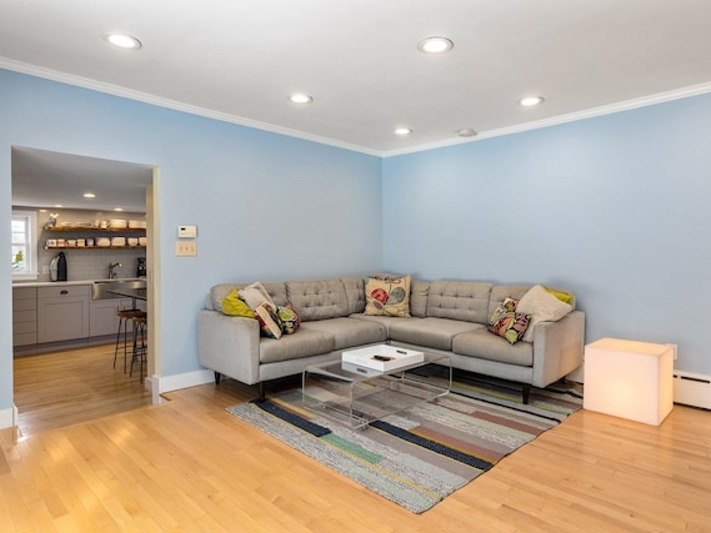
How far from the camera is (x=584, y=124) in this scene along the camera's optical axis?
401 centimetres

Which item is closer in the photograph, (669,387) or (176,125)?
(669,387)

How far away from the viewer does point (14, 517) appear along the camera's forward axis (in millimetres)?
2063

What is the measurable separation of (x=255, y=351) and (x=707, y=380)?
341 centimetres

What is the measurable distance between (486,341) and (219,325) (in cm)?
219

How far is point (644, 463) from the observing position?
8.27 ft

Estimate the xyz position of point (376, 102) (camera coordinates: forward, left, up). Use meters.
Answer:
(3.80, -0.18, 1.38)

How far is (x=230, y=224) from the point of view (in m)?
4.28

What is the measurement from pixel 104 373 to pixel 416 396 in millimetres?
3356

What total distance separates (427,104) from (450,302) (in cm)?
198

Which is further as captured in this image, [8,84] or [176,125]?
[176,125]

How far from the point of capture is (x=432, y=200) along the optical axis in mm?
5218

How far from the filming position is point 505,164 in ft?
15.0

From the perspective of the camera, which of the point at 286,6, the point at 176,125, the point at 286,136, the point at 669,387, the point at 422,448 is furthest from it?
the point at 286,136

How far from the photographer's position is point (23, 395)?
4073 mm

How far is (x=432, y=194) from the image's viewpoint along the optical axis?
5.21 metres

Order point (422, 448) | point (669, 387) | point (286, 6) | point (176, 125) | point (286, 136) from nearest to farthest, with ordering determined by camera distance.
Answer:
point (286, 6), point (422, 448), point (669, 387), point (176, 125), point (286, 136)

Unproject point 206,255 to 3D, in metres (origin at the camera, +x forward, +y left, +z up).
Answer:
(4.11, 1.34, 0.10)

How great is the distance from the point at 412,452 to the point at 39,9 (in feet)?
10.4

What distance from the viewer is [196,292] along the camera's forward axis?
4055mm

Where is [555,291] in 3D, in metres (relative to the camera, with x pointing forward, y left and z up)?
(3.99, -1.79, -0.22)

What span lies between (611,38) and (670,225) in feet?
5.64

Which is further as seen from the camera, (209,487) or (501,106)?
(501,106)
